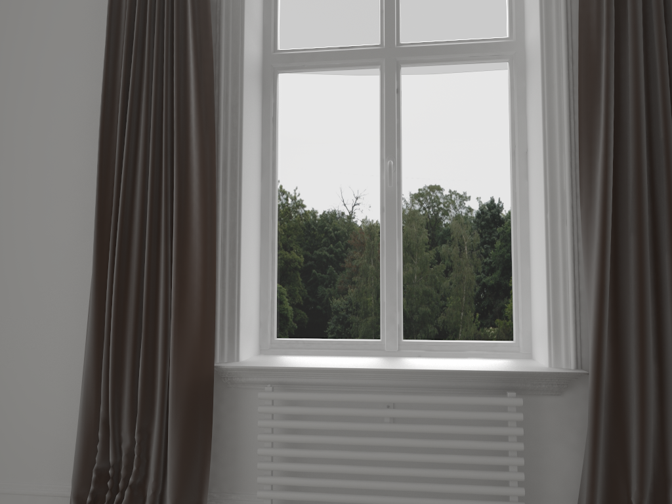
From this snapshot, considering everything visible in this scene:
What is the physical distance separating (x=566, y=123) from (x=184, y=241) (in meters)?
1.41

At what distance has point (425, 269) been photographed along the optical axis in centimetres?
243

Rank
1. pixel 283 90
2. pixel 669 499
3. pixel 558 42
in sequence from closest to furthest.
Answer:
1. pixel 669 499
2. pixel 558 42
3. pixel 283 90

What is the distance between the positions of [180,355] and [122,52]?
3.78 ft

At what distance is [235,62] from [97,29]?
0.58 metres

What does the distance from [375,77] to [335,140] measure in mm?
327

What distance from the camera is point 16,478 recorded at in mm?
2224

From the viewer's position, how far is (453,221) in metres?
2.43

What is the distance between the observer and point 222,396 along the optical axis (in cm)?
214

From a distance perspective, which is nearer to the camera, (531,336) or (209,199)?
(209,199)

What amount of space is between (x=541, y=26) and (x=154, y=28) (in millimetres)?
1430

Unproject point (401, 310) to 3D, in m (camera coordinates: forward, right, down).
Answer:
(2.41, 0.27, 0.24)

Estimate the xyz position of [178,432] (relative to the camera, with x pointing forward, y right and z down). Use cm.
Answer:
(198, -54, 61)

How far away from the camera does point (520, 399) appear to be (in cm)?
190

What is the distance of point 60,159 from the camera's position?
2297 millimetres

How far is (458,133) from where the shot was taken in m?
2.45

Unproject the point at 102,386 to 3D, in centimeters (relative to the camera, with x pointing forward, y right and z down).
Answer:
(208, -84, 48)

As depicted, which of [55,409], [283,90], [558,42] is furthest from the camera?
[283,90]

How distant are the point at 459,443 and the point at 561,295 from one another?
618 millimetres

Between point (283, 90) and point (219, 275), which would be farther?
point (283, 90)

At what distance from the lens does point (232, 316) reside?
7.16 ft

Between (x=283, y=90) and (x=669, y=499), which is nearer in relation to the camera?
(x=669, y=499)

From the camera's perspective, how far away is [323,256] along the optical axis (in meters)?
2.49
